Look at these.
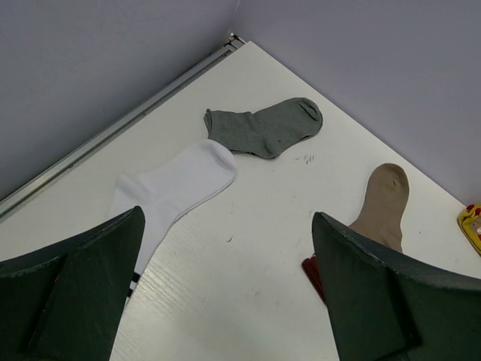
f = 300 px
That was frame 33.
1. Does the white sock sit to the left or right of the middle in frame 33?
Left
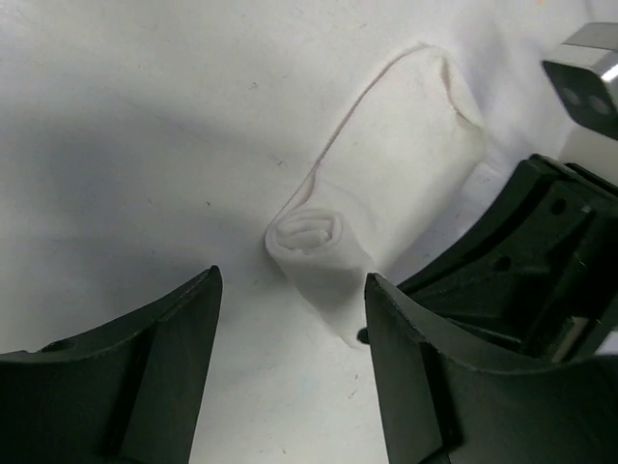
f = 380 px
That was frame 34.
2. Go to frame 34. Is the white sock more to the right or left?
Right
